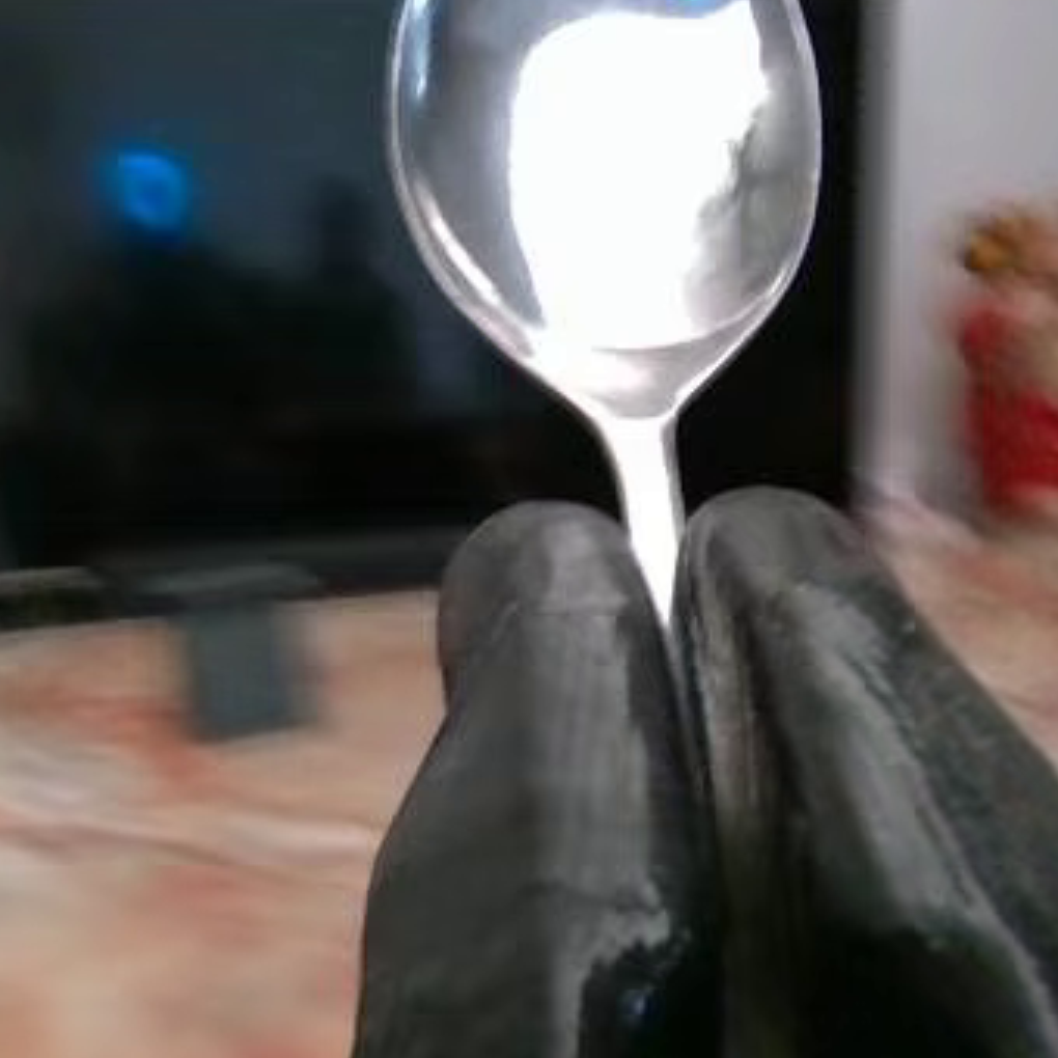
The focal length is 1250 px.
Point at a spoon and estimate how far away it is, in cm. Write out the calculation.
Position in the image: (602, 126)
Edge pixels: (421, 247), (804, 247)
Size in the image = 804 - 421 = 383 px
True size ≈ 3.6 cm
Distance from the camera = focal length * true size / size in the image = 1250 * 3.6 / 383 = 11.7 cm
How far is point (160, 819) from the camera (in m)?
0.551
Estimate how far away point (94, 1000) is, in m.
0.418
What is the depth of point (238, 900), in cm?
47.8
